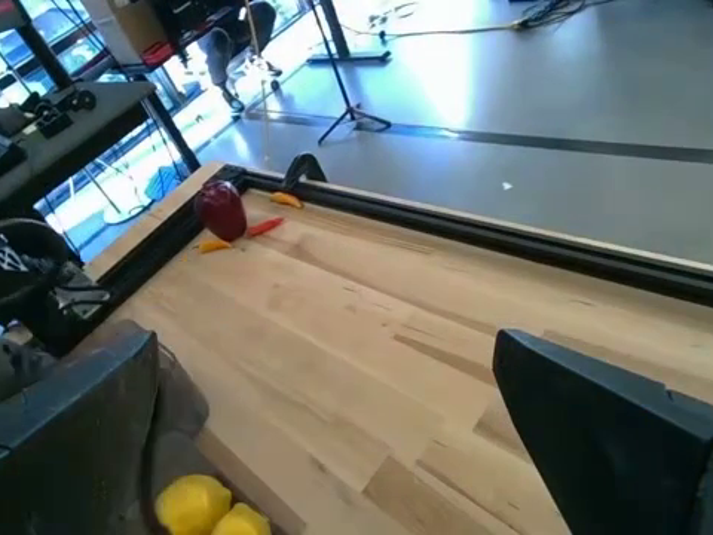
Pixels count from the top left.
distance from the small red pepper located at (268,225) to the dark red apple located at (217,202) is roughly 78 mm
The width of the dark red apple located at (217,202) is 64 mm.
